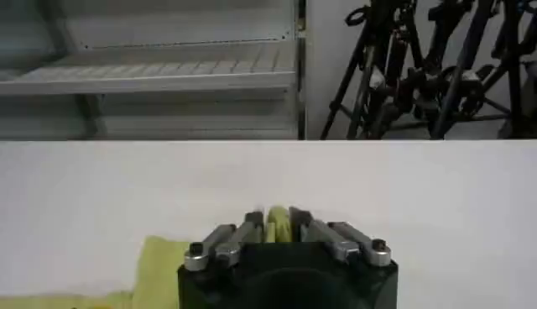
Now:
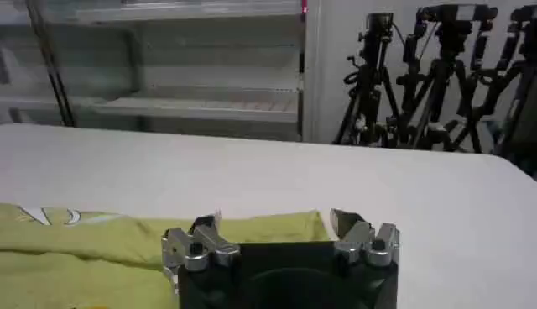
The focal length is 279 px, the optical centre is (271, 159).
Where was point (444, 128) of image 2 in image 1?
[476, 77]
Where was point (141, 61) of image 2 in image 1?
[62, 13]
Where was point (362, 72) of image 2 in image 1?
[376, 6]
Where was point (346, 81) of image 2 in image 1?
[349, 21]
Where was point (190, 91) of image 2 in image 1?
[138, 52]
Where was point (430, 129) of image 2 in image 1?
[461, 79]
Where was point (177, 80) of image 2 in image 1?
[119, 37]
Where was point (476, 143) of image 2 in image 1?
[515, 93]
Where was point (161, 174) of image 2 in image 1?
[50, 273]
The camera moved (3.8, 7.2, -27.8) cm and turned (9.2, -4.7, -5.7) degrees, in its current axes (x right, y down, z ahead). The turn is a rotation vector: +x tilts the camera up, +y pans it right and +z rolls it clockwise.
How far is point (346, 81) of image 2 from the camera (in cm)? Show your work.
Match in image 1: (349, 21)
Lens distortion: small
With the camera's turn undone = (349, 21) rotated by (-9.2, 4.7, 5.7) degrees = (380, 79)
Parallax in x = 380 - 346 = 34 px
Pixels from centre = 380 - 271 = 109 px
Depth = (focal length * move right - pixels from centre * move ahead) / parallax = (279 * 3.8 - 109 * (-27.8)) / 34 = (1060.2 - (-3030.2)) / 34 = 4090.4 / 34 = 120.3 cm
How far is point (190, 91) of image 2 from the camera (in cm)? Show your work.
Match in image 1: (138, 52)
Lens distortion: small
With the camera's turn undone = (138, 52) rotated by (-9.2, 4.7, 5.7) degrees = (179, 93)
Parallax in x = 179 - 190 = -11 px
Pixels from centre = 179 - 271 = -92 px
Depth = (focal length * move right - pixels from centre * move ahead) / parallax = (279 * 3.8 - (-92) * (-27.8)) / (-11) = (1060.2 - 2557.6) / (-11) = -1497.4 / (-11) = 136.1 cm
